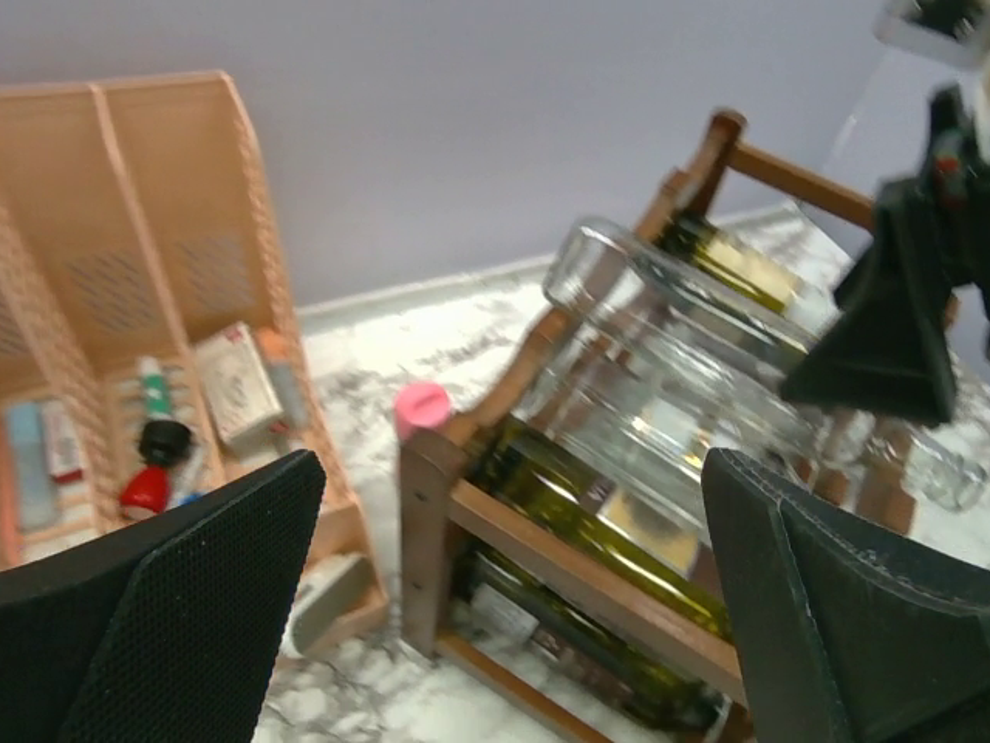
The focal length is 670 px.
> To find the green bottle at 670,703 in the image after spotting the label at 497,612, should I look right or left?
a) left
b) right
b
> To close the gap between the green bottle at 670,703 and the label at 497,612 by moving only the green bottle at 670,703, which way should the arm slide it in the image, left or right?
a) right
b) left
b
